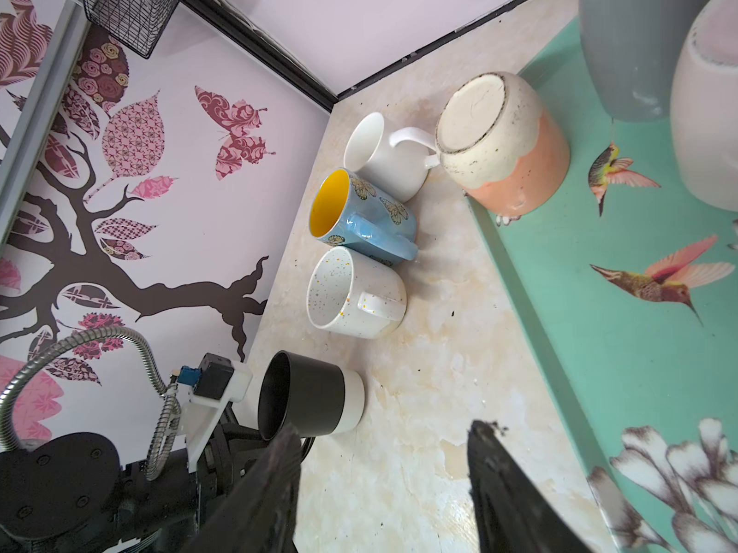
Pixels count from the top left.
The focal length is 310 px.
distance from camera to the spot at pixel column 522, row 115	218 millimeters
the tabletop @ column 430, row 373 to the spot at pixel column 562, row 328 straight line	138 millimeters
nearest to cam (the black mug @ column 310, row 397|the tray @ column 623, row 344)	the tray
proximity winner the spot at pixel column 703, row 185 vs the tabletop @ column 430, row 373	the spot at pixel column 703, row 185
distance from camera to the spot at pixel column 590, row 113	261 millimeters
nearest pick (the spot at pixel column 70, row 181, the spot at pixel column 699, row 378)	the spot at pixel column 699, row 378
